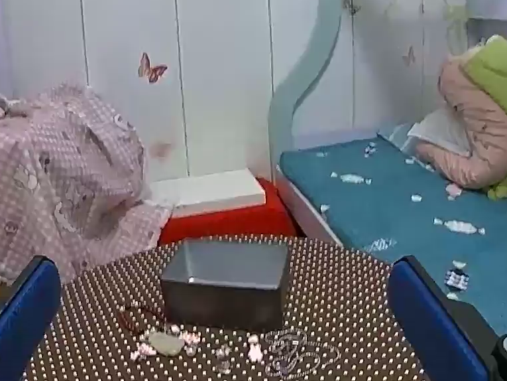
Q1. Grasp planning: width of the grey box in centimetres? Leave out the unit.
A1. 14.4

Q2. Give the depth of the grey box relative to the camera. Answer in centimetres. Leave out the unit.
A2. 43.9

